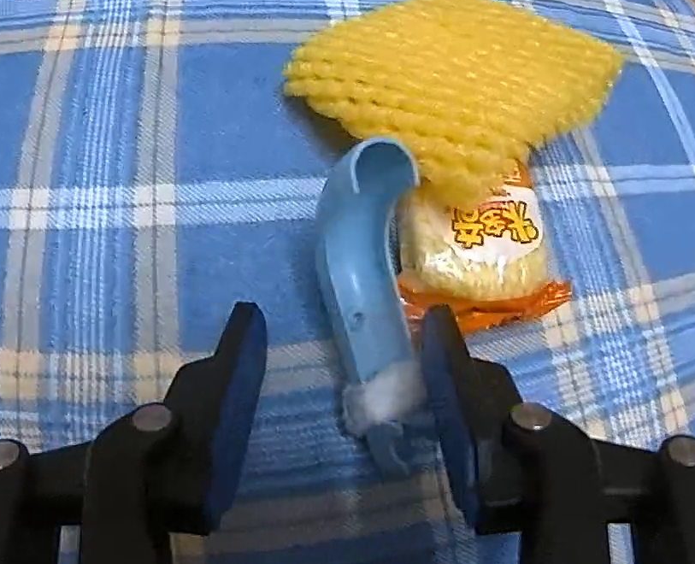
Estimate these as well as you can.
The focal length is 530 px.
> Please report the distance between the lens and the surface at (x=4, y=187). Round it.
13 cm
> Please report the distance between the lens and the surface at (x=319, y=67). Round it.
14 cm
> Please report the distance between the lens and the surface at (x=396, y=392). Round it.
11 cm
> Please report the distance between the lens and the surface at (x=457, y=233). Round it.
12 cm
